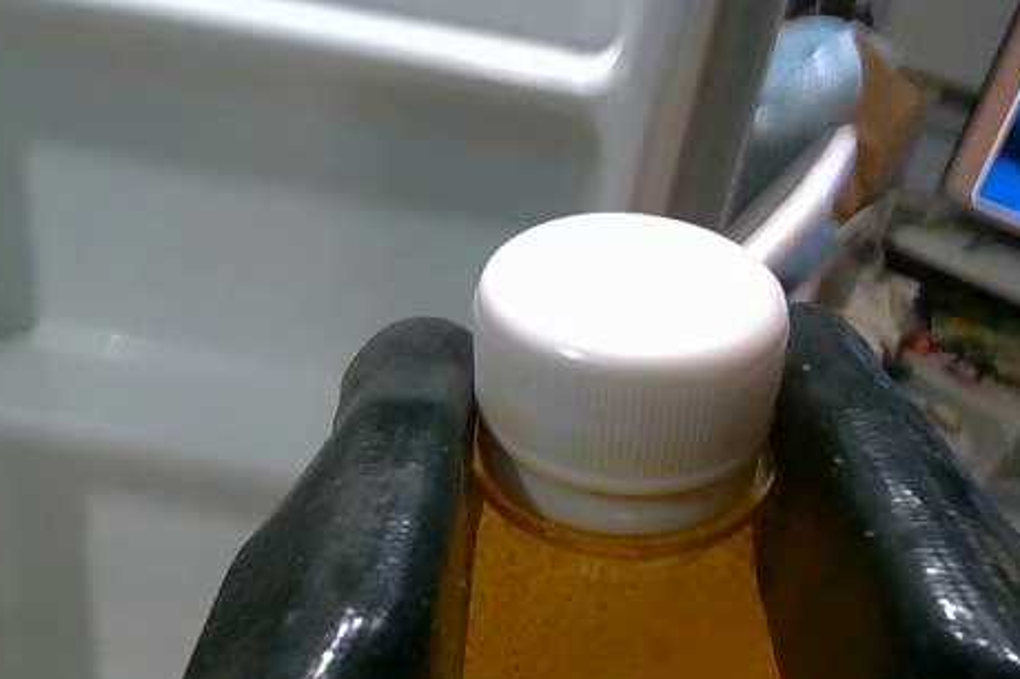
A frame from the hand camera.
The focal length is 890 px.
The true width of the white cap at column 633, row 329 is 2.5 cm.
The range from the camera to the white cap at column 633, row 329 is 7.1 cm.
